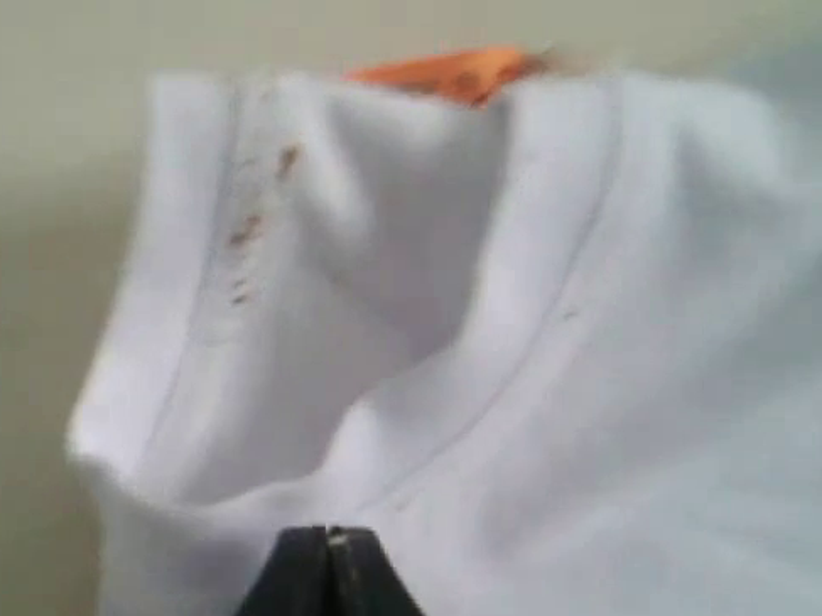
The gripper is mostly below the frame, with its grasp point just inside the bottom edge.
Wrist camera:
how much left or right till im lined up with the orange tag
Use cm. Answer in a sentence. The TCP must translate sideways to align with the orange tag, by 2.7 centimetres right.
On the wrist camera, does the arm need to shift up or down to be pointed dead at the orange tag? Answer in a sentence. Seen from the hand camera, aiming at the orange tag calls for a shift up.
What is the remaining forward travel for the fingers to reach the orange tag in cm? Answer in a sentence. The approach-axis offset between the TCP and the orange tag is 9.3 centimetres.
